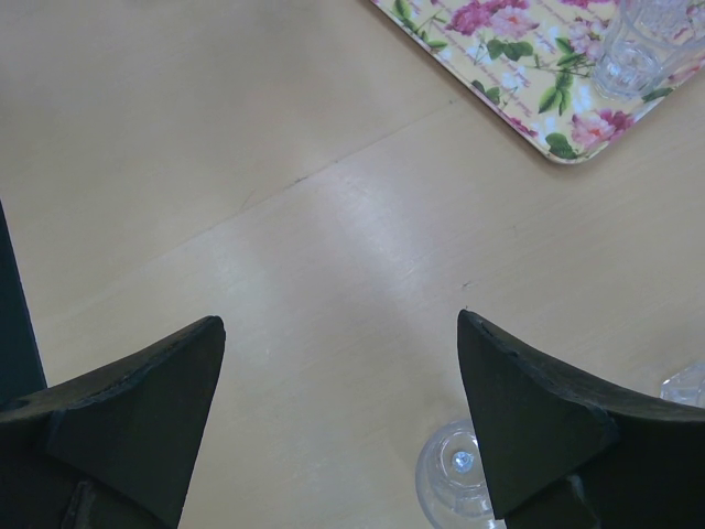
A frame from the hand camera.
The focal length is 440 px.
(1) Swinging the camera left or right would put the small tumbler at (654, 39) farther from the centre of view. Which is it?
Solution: left
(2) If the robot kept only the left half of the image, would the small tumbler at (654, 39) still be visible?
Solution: no
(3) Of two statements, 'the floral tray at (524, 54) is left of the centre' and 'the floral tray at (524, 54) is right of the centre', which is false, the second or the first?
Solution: the first
